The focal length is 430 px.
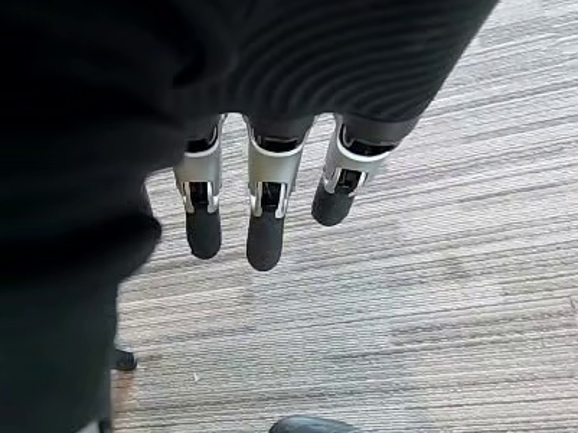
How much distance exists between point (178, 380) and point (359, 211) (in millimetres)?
334

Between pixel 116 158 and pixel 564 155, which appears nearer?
pixel 116 158

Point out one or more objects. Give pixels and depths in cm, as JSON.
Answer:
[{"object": "carpet", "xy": [500, 267], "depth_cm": 54.8}]

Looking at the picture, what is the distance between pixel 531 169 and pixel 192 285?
1.506 feet

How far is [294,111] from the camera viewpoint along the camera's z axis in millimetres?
84

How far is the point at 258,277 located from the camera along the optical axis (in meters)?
0.589

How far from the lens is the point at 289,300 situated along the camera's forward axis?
0.570 m

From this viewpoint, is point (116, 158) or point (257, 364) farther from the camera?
point (257, 364)

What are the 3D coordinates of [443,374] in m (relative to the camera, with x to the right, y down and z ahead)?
(0.175, 0.182, 0.508)

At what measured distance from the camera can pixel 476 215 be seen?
1.900 ft

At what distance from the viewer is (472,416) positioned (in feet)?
1.597

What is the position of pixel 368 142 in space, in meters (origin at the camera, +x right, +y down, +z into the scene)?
(0.021, -0.020, 0.125)

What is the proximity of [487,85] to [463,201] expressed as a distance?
0.573 feet

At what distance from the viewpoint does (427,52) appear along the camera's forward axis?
77 mm

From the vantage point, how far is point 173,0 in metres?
0.044

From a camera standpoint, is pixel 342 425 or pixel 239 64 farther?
pixel 342 425

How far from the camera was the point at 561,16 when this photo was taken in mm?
676

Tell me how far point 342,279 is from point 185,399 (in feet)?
0.854
